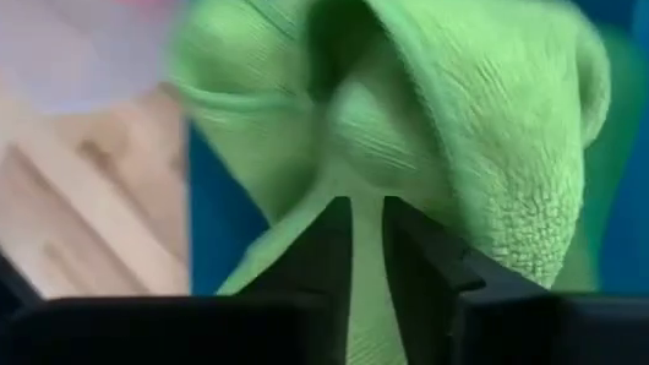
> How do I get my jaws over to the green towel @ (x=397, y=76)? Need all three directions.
0.007 meters to the right, 0.035 meters up and 0.012 meters forward to get there.
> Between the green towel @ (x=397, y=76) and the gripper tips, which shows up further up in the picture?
In the picture, the green towel @ (x=397, y=76) appears further up.
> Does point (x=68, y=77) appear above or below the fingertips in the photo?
Point (x=68, y=77) appears above the fingertips in the photo.
